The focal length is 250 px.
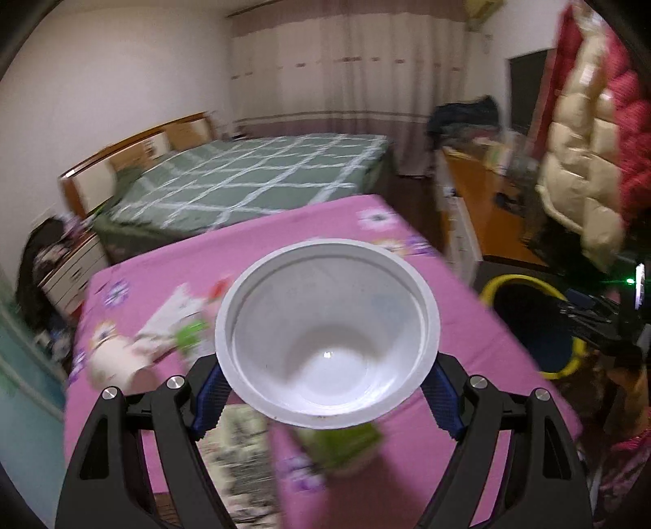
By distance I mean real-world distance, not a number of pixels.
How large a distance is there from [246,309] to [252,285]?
12 mm

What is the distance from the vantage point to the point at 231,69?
2484 mm

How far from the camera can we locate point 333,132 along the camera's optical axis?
109.09 inches

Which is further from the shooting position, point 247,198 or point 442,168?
point 442,168

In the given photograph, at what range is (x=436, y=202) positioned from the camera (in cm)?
189.4

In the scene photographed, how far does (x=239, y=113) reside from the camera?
2.884 meters

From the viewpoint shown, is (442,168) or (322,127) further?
(322,127)

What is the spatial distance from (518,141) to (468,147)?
1.503 feet

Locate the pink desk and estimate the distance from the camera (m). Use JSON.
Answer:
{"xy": [163, 280], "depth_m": 0.357}

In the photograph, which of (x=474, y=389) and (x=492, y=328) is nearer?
(x=474, y=389)

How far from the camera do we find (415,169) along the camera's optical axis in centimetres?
269.7

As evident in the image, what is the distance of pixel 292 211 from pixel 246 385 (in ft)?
1.378

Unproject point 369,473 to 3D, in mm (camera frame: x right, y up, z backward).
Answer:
(39, -172, -156)

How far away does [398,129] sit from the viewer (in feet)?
8.148

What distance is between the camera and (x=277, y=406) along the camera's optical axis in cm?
7.6

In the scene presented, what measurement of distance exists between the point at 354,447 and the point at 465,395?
0.349ft

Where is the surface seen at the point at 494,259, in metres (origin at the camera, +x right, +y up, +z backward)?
(0.527, 0.028, -0.640)

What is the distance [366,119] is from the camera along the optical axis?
254.7 cm
